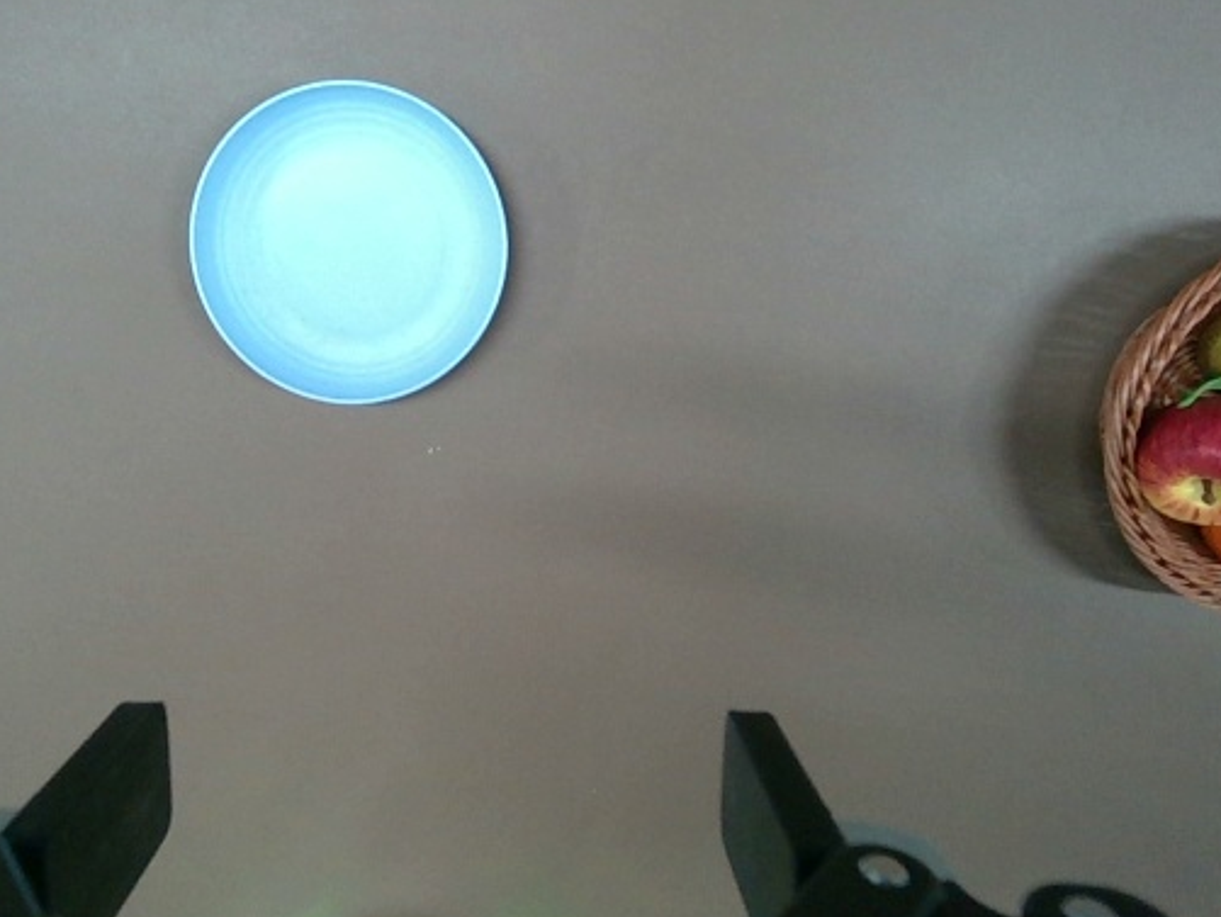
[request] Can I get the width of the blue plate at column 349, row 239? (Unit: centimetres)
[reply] 20.1
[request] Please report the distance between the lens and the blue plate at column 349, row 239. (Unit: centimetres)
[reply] 60.7
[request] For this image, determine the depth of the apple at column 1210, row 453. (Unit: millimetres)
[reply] 528
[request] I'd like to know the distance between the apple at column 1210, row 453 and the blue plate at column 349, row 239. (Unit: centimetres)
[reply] 52.3
